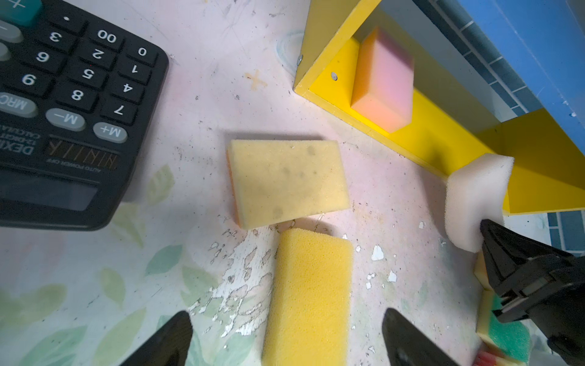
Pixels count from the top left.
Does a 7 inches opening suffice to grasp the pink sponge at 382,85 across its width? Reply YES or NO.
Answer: YES
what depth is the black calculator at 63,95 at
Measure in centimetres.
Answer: 12.5 centimetres
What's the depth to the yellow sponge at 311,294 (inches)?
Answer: 6.9 inches
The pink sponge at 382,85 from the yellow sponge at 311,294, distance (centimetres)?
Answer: 22.3 centimetres
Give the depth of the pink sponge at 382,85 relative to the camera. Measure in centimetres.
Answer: 23.3 centimetres
